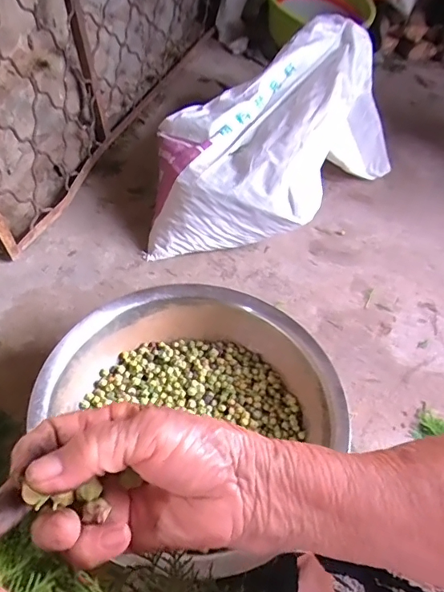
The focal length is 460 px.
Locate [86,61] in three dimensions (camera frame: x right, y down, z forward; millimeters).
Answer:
(-337, -582, 1132)

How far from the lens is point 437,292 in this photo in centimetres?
106.0

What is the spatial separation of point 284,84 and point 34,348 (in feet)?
2.876

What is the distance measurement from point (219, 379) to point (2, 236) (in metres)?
0.541

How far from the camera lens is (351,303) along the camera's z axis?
102.2 centimetres

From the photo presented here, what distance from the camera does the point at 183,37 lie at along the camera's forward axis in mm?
1684

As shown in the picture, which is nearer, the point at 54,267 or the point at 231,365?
the point at 231,365

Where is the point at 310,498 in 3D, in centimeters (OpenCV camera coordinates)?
(4.5, 10.3, 23.3)

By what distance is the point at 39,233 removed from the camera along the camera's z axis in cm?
104.3

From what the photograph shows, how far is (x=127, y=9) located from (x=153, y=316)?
99.3 centimetres

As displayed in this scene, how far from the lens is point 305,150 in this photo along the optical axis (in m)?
1.012

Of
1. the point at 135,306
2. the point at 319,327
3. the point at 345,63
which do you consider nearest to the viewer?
the point at 135,306

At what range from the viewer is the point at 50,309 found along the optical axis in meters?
0.936

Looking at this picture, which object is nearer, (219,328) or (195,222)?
(219,328)

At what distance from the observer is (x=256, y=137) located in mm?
1042

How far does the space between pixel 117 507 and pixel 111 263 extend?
85.0cm

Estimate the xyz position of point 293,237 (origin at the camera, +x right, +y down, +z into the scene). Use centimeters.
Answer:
(17.4, -14.3, 110.7)

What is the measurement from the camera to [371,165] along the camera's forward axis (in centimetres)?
135.2

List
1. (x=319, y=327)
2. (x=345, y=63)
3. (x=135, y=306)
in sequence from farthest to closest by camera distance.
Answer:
(x=345, y=63) > (x=319, y=327) > (x=135, y=306)

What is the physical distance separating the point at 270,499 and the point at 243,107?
1.011 meters

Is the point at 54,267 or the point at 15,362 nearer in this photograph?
the point at 15,362

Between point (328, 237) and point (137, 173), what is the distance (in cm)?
54.4

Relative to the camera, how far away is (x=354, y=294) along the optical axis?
1.035 metres
